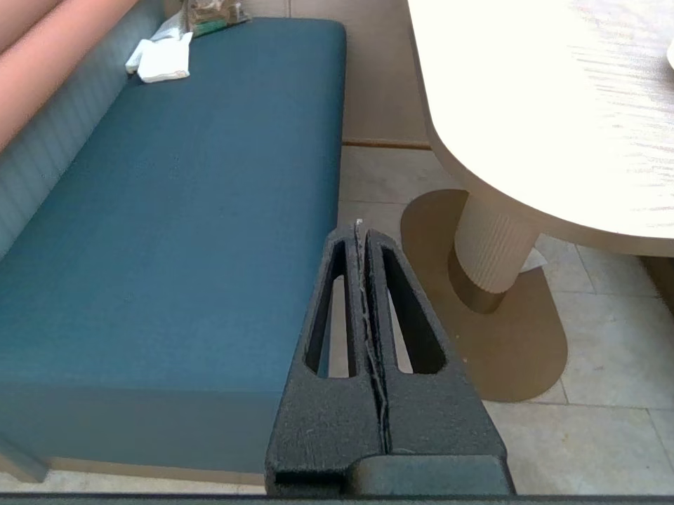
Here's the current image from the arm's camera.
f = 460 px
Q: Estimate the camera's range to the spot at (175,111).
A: 39.4 inches
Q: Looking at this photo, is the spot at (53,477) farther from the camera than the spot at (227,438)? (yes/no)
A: yes
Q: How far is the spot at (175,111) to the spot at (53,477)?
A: 31.3 inches
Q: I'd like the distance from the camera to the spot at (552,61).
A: 21.8 inches
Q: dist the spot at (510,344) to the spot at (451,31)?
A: 31.6 inches
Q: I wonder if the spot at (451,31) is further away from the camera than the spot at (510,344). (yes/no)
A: no
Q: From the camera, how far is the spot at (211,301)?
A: 25.9 inches
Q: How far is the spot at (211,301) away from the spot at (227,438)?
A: 8.4 inches
